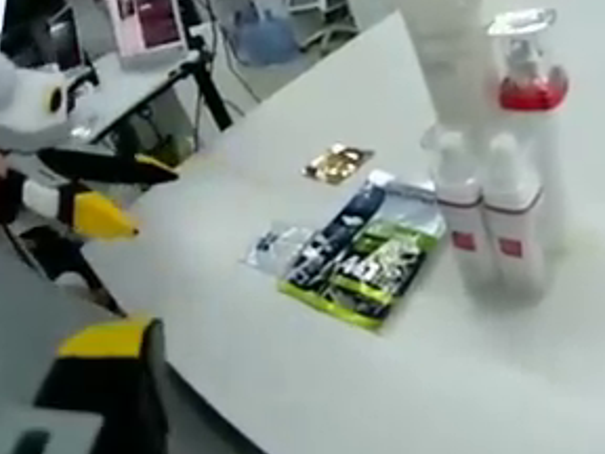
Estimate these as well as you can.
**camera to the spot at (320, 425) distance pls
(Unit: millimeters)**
It's roughly 261 mm from the lens.

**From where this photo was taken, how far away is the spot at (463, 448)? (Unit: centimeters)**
About 21 cm.

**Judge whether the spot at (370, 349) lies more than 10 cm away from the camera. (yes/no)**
Yes.

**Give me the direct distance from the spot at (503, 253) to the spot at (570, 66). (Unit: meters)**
Roughly 0.36 m.

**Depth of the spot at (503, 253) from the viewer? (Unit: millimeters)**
Depth: 238 mm.

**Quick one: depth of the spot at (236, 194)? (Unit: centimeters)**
Somewhere near 54 cm.

